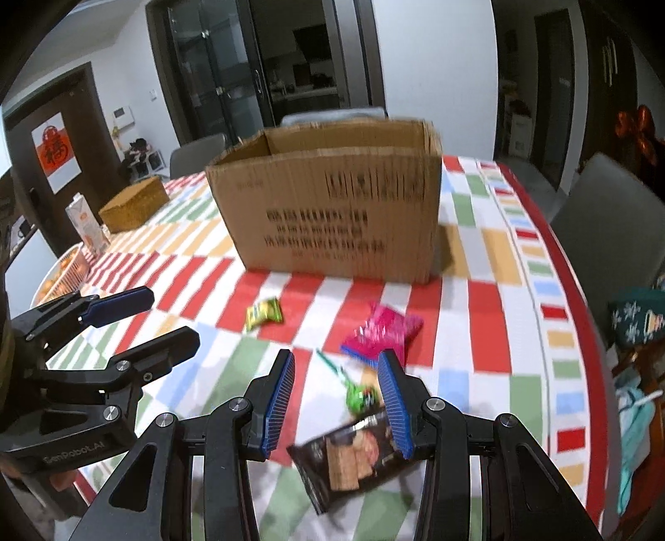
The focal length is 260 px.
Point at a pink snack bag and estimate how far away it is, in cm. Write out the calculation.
Position in the image: (386, 329)
Opposite edges: (368, 364), (393, 309)
Size in pixels = √((393 - 368)² + (364 - 309)²) = 60 px
True size ≈ 5.3 cm
Distance from the camera = focal length · true size / size in pixels = 260 · 5.3 / 60 = 23.0 cm
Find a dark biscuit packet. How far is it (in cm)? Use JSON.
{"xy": [345, 462], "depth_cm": 15.3}
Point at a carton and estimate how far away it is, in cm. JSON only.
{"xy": [336, 198], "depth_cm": 21.5}
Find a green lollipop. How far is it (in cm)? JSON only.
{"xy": [361, 397], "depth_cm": 18.0}
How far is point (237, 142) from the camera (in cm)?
156.9
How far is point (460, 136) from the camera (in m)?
1.072
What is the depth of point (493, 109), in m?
0.883
